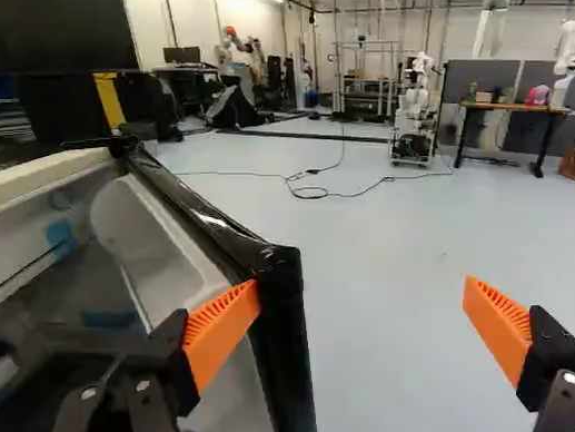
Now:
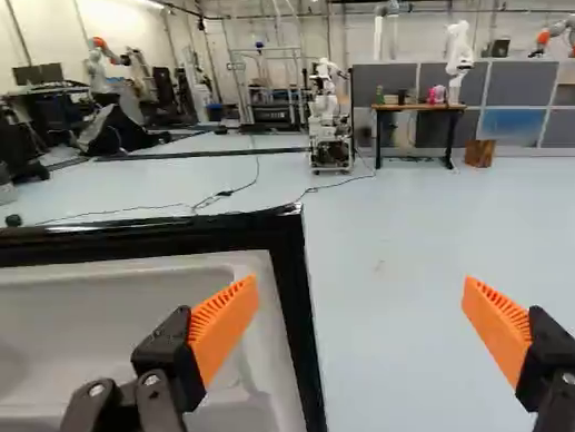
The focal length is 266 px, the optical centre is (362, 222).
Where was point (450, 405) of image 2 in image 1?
[491, 393]
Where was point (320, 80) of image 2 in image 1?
[415, 74]
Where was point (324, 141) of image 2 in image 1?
[407, 134]
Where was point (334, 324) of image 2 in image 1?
[392, 297]
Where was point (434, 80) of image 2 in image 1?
[537, 80]
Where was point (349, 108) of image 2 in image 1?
[438, 104]
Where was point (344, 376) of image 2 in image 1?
[395, 341]
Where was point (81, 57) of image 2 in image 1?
[215, 43]
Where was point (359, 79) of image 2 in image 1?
[453, 75]
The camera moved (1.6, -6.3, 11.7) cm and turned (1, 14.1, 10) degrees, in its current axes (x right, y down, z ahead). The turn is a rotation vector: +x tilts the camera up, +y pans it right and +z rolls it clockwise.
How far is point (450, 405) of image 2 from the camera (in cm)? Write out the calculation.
In image 1: (491, 393)
Lens distortion: small
Without the rotation = (491, 393) rotated by (-1, -14.1, -10) degrees = (443, 366)
Shift in y = 366 - 405 = -39 px
Pixels from centre = 366 - 222 = 144 px
Depth = (focal length · move down - pixels from centre · move ahead) / shift = (266 · (-6.3) - 144 · 11.7) / (-39) = (-1675.8 - 1684.8) / (-39) = -3360.6 / (-39) = 86.2 cm
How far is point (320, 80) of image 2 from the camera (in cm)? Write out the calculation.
In image 1: (415, 74)
Lens distortion: small
Without the rotation = (415, 74) rotated by (-1, -14.1, -10) degrees = (323, 80)
Shift in x = 323 - 320 = 3 px, too small to triangulate
Estimated depth ≈ 272.3 cm
